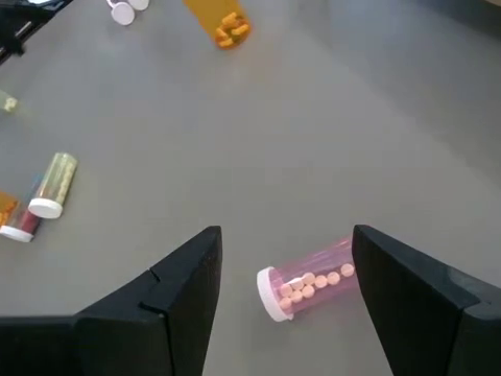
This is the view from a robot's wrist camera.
The TCP must translate sideways to align with the red-filled bottle at (23, 224), by 24.5 centimetres to the left.
Looking down the gripper's axis, the fingertips are behind the red-filled bottle at (23, 224) by 19.5 centimetres.
